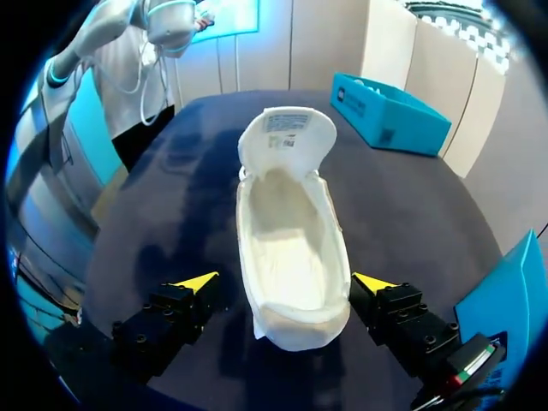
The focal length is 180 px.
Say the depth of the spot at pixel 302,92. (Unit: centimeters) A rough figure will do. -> 73 cm
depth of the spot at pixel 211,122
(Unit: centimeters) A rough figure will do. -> 49 cm
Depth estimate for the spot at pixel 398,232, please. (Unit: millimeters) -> 251 mm
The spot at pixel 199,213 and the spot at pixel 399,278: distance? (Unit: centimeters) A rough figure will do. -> 31 cm
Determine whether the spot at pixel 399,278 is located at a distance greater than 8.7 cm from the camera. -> yes
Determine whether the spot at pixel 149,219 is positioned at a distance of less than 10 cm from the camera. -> no
